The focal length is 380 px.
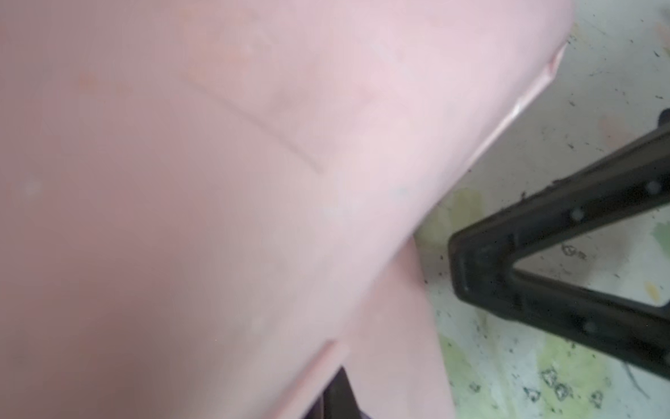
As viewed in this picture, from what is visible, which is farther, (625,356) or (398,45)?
(625,356)

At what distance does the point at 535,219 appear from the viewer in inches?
3.87

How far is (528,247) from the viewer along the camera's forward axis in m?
0.10

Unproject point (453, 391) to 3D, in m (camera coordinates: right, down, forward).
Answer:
(0.035, 0.050, 0.121)

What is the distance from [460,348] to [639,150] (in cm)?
7.2

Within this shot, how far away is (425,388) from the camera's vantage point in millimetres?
118

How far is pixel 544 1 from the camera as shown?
68 mm

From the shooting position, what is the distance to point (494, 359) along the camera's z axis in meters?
0.13

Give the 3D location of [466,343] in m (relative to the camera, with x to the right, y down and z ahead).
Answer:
(0.042, 0.040, 0.130)

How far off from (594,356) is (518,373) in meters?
0.04

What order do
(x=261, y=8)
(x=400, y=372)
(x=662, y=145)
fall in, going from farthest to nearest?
(x=400, y=372), (x=662, y=145), (x=261, y=8)

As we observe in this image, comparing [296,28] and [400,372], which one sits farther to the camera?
[400,372]

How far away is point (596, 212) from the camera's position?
9.3 cm

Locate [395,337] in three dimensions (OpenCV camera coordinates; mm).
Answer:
(18, 36, 121)

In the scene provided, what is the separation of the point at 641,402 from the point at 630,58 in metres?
0.24

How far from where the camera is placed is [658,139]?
3.83 inches

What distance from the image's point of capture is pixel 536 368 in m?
0.14

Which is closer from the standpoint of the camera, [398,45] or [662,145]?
[398,45]

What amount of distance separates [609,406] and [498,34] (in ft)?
0.46

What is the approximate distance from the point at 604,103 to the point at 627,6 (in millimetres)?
163

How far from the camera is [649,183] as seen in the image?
0.286 feet

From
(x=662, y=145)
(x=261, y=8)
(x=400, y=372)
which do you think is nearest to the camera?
(x=261, y=8)

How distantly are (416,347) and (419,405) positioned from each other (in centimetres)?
1.4
